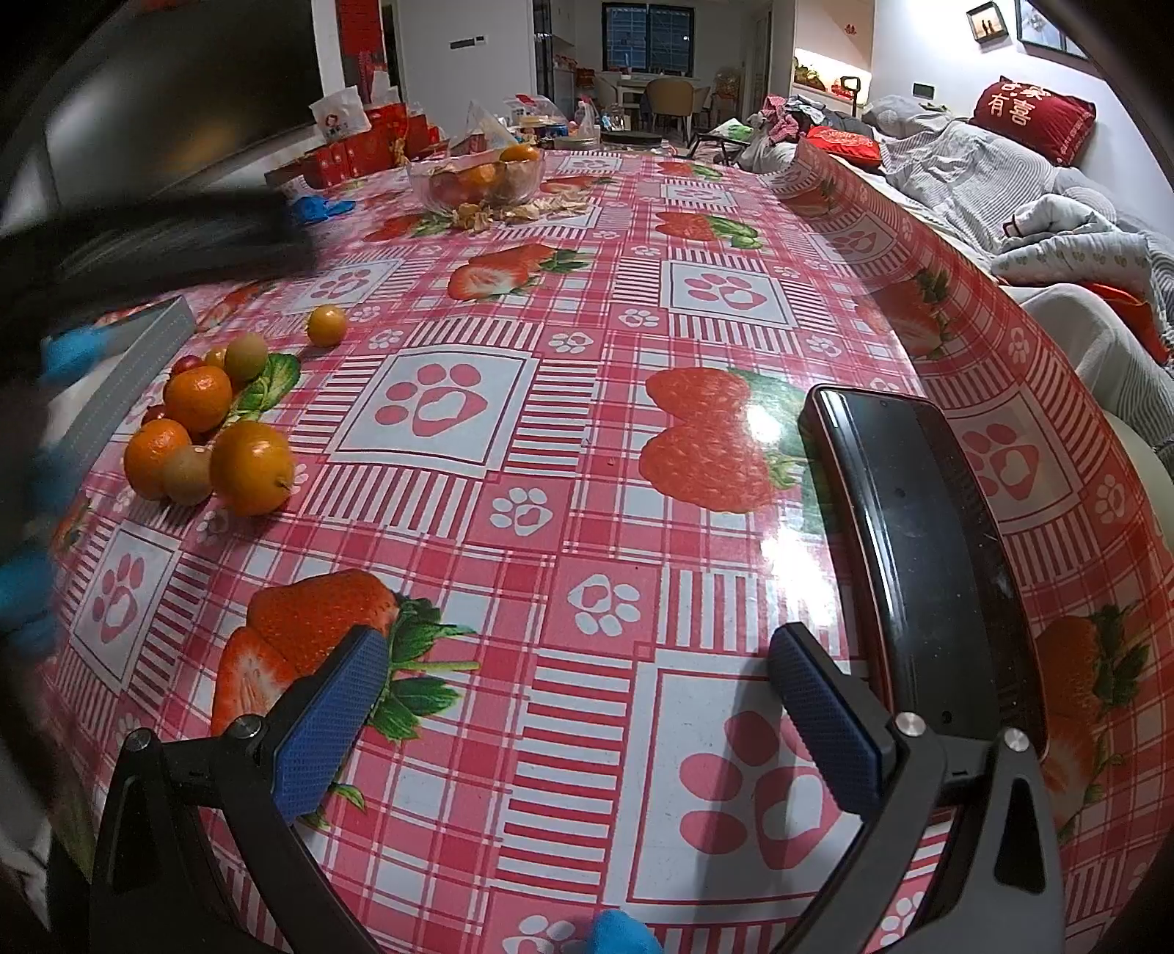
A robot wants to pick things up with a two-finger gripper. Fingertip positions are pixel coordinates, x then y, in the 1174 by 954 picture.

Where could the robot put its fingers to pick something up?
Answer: [[213, 536], [316, 439]]

